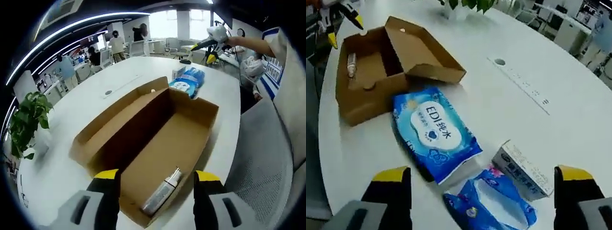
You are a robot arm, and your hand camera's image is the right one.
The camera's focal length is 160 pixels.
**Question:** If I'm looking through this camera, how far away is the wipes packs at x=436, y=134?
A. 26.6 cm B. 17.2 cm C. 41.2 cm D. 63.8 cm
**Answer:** A.

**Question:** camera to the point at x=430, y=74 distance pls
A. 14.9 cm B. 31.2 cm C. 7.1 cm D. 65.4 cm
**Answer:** B.

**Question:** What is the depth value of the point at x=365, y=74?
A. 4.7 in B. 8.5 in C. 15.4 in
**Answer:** C.

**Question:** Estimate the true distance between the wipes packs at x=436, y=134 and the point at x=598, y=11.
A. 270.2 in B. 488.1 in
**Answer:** A.

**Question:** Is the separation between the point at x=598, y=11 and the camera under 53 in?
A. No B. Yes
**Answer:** A.

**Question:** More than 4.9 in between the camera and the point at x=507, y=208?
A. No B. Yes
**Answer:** B.

